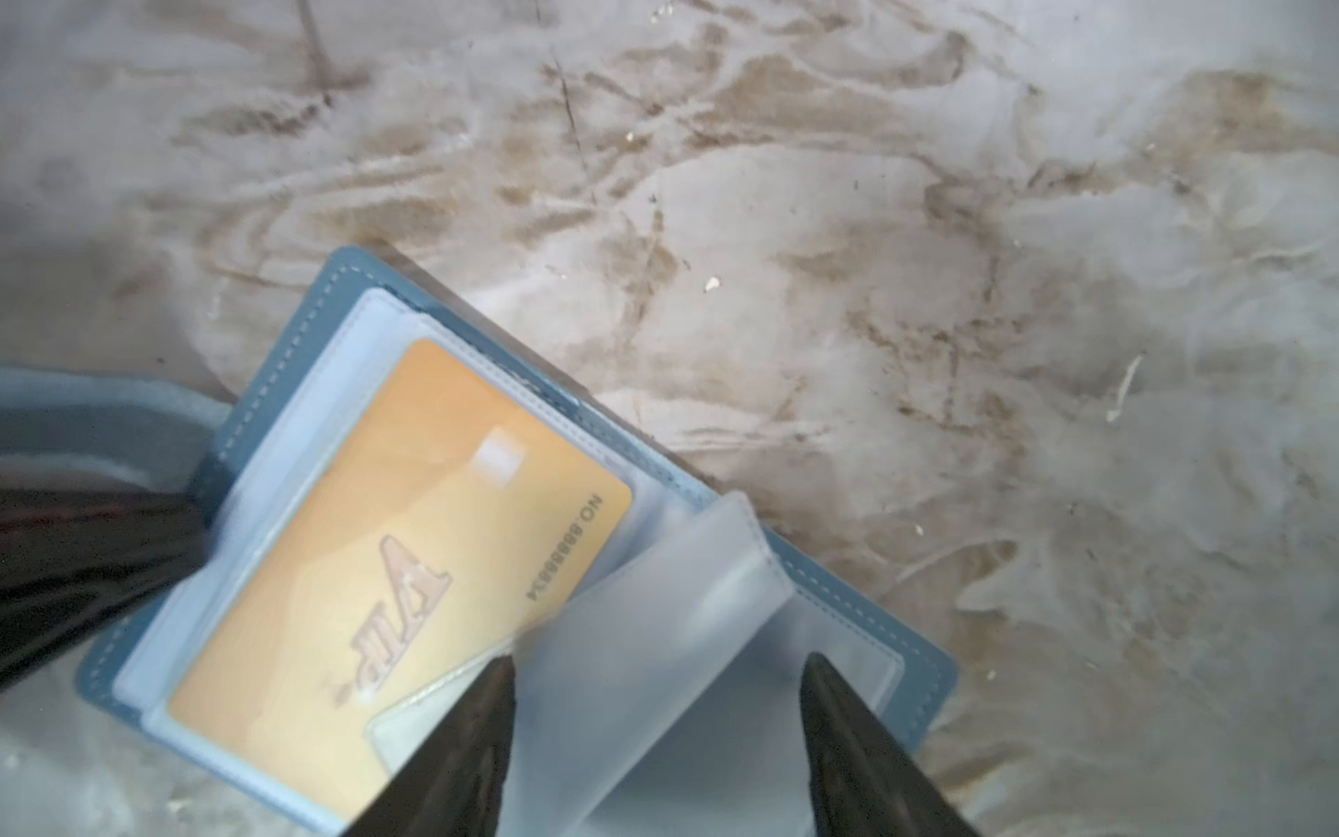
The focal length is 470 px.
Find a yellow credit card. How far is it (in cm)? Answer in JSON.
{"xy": [457, 518], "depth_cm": 9.8}
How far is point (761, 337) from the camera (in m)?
0.11
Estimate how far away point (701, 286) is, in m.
0.11
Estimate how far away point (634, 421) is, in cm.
10.8
